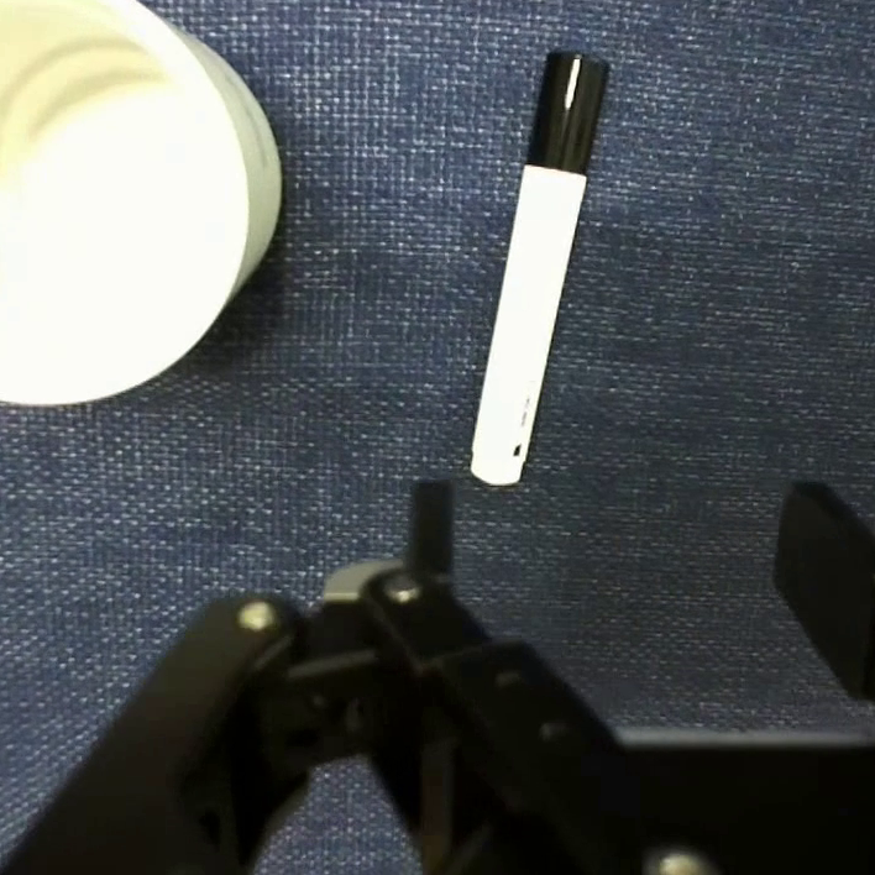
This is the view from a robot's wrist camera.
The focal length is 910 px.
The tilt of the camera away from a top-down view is 20°.
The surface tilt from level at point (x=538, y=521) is 0°.
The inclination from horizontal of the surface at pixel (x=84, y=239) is 2°.
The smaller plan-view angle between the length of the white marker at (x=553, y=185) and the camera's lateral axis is 80°.
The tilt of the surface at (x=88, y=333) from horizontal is 69°.
